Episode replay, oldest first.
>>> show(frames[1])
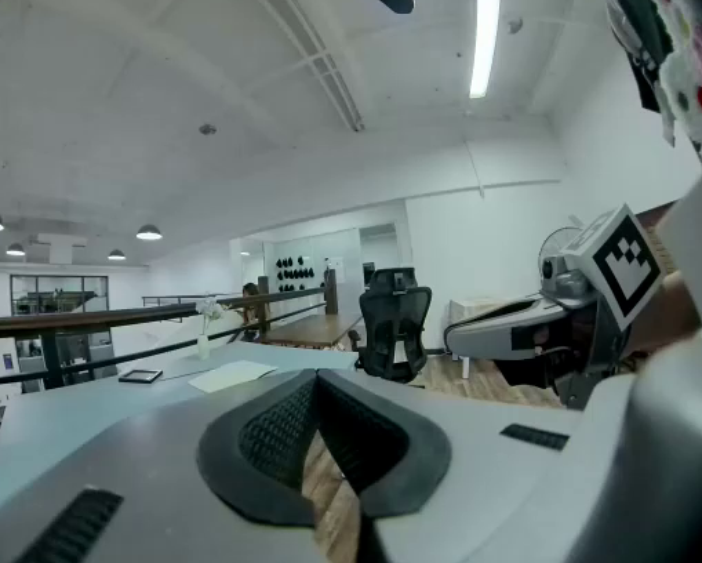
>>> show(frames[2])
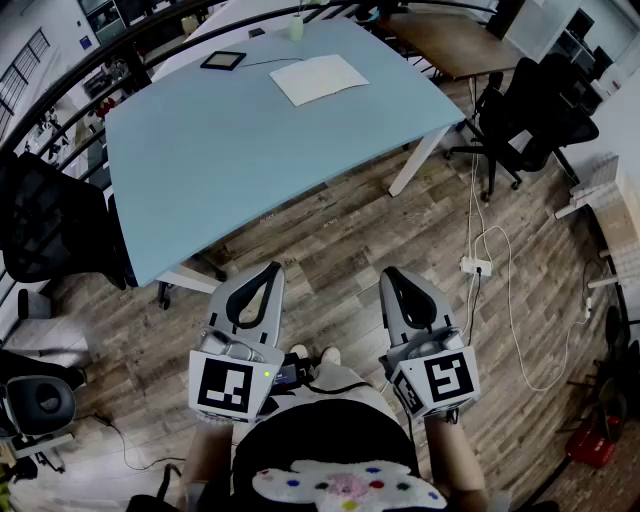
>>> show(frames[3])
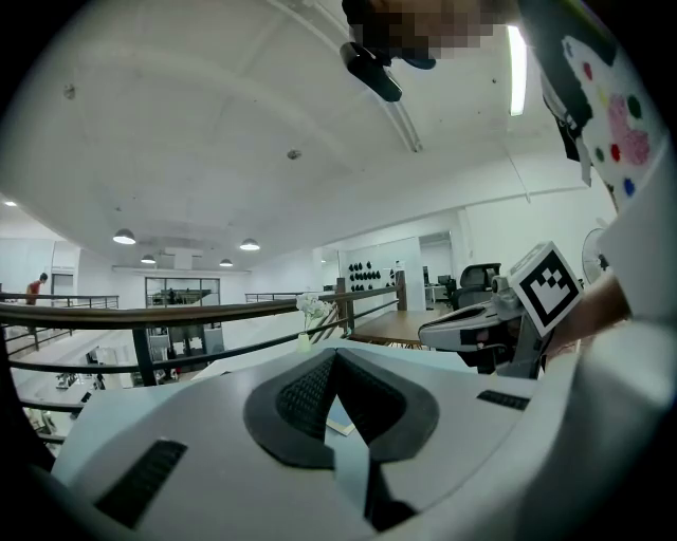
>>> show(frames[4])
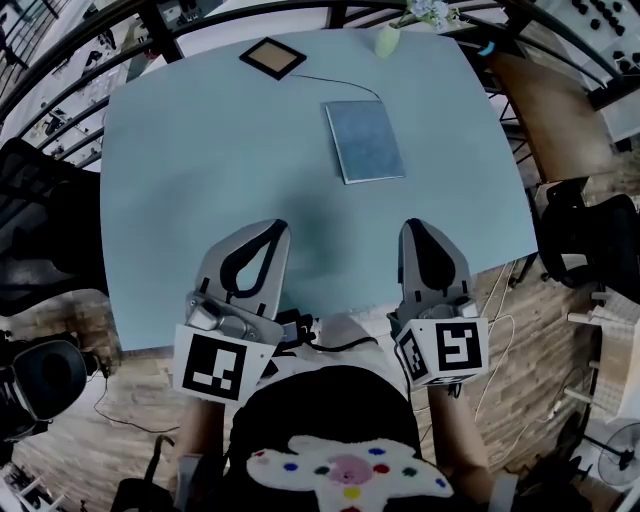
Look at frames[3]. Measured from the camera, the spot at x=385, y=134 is 7.0 ft away.
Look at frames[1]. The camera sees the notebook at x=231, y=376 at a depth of 2.2 ft.
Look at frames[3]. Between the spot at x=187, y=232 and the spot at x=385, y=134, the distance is 18.8 ft.
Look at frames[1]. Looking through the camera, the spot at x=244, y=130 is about 7.9 ft away.
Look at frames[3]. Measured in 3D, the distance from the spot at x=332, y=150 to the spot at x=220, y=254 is 16.4 ft.
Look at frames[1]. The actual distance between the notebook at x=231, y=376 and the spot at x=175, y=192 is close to 15.0 ft.
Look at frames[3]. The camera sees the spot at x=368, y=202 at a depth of 9.5 ft.
